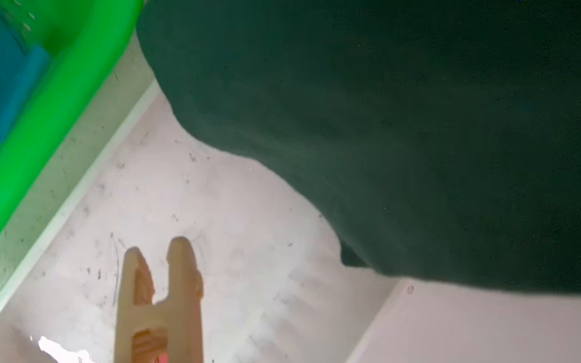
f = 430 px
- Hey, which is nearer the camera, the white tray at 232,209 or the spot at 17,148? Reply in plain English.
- Between the white tray at 232,209 and the spot at 17,148, the one more in the foreground is the spot at 17,148.
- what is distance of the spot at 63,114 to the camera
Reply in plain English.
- The estimated depth of the spot at 63,114 from the camera is 5.6 inches.
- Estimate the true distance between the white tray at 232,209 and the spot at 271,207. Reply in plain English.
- distance from the white tray at 232,209 to the spot at 271,207 is roughly 1.0 inches
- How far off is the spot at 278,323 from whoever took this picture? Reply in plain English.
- The camera sees the spot at 278,323 at a depth of 11.5 inches.
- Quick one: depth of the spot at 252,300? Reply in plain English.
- From the look of it, the spot at 252,300 is 11.2 inches from the camera.
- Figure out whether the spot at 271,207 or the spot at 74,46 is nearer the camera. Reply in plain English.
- Weighing the spot at 74,46 against the spot at 271,207 for camera distance, the nearer is the spot at 74,46.
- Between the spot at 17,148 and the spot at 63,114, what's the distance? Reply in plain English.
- The Euclidean distance from the spot at 17,148 to the spot at 63,114 measures 0.8 inches.
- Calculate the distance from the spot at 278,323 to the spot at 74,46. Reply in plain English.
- In the real scene, the spot at 278,323 and the spot at 74,46 are separated by 8.2 inches, point to point.
